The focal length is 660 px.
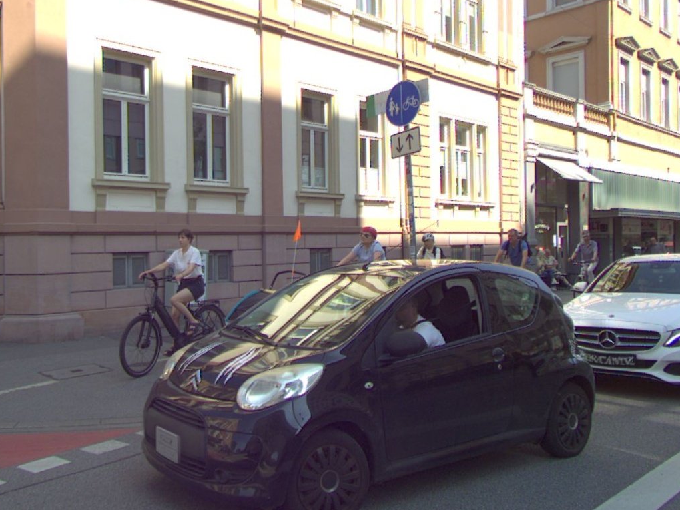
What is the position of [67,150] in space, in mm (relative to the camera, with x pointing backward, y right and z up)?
(-9935, -4311, 1603)

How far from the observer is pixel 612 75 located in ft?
91.6

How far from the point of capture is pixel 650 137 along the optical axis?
3098cm

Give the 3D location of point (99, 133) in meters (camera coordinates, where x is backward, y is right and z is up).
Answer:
(-10.50, -3.99, 1.94)

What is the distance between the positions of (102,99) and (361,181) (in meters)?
6.96

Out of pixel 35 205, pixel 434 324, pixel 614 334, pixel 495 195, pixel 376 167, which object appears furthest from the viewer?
pixel 495 195

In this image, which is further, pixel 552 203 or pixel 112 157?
pixel 552 203

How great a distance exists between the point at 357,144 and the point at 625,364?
9.33 metres

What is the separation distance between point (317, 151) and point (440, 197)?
4.26 meters

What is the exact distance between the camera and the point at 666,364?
24.3ft

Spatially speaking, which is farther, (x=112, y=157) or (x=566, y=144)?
(x=566, y=144)

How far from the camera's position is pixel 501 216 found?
69.4ft

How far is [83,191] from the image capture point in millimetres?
10274

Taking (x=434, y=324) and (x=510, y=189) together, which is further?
(x=510, y=189)

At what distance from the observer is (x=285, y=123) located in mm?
13973

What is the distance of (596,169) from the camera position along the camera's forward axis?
25945 mm

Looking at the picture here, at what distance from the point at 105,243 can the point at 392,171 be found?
27.3 ft

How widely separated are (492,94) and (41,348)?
51.7ft

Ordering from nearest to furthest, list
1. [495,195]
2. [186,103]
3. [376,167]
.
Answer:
1. [186,103]
2. [376,167]
3. [495,195]

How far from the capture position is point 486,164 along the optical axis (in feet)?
67.4

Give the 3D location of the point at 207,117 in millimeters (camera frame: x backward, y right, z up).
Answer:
(-12510, -2557, 2557)

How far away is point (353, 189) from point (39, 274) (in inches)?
317

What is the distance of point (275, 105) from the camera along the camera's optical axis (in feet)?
44.7
